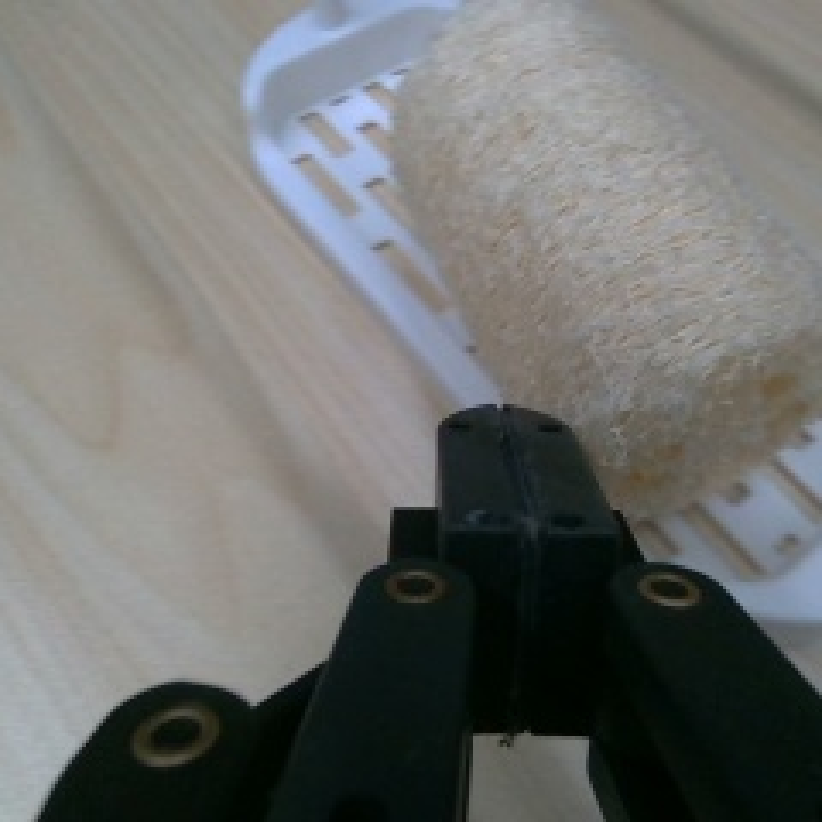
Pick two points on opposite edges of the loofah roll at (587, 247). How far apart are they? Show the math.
Real size ≈ 8.2 cm
Endpoints: (422, 59), (770, 455)
Size in pixels = √((770 - 422)² + (455 - 59)²) = 527 px
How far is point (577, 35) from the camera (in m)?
0.116
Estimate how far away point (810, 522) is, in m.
0.131
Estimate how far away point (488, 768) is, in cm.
9.8
